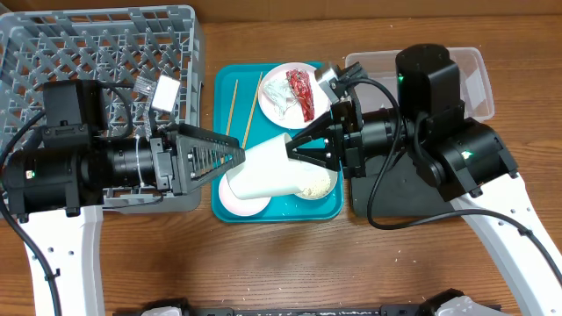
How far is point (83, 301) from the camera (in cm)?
37.4
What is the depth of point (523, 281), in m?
0.40
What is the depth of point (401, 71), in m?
0.44
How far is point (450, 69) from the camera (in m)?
0.42
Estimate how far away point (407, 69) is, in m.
0.43
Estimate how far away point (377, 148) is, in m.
0.50
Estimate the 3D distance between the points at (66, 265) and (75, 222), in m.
0.04
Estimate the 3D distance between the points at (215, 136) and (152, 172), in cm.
11.0
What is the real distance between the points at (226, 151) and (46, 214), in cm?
18.5
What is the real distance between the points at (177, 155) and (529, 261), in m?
0.37
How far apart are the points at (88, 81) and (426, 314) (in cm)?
64.2
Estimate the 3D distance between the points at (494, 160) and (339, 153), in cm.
17.3
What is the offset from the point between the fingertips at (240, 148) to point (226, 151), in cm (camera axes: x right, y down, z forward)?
-0.9, 0.4, -5.7
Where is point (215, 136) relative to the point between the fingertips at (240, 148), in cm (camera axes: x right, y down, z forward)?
-3.7, -1.8, 4.0
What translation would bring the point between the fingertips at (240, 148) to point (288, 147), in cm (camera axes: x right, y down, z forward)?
6.1, -0.3, 2.0
